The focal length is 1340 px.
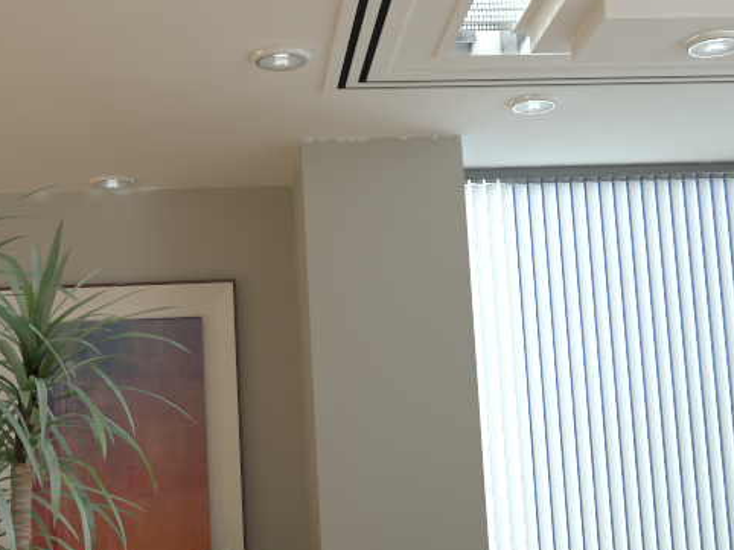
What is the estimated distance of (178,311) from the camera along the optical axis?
728cm

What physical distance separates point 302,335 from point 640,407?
6.20 ft

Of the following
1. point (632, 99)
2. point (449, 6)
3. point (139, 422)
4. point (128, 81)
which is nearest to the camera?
point (449, 6)

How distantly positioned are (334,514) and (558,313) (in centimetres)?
184

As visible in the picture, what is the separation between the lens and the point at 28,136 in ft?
20.6

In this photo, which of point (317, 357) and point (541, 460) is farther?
point (541, 460)

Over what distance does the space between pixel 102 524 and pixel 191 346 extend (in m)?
1.04

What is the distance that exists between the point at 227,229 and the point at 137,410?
1101mm

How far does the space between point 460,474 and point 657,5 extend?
103 inches

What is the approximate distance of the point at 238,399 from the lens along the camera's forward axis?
7.20 meters

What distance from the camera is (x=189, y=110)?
6.02 meters

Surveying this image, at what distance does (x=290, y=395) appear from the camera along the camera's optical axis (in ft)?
23.9

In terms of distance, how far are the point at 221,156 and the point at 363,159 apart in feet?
2.44

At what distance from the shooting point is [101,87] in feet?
18.5

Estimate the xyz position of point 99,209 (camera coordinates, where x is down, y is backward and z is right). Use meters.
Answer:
(-0.35, -7.35, -1.45)

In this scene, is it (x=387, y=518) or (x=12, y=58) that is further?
(x=387, y=518)

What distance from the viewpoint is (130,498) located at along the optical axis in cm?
706

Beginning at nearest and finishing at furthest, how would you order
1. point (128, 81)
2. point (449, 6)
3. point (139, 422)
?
point (449, 6) → point (128, 81) → point (139, 422)

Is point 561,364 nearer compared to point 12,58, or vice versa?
point 12,58

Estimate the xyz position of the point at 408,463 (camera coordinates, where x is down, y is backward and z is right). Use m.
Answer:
(0.90, -6.35, 0.20)

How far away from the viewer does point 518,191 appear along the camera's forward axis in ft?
24.4

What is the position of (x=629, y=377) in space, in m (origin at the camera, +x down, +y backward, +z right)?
(0.56, -7.36, 1.45)

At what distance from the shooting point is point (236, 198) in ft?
24.4
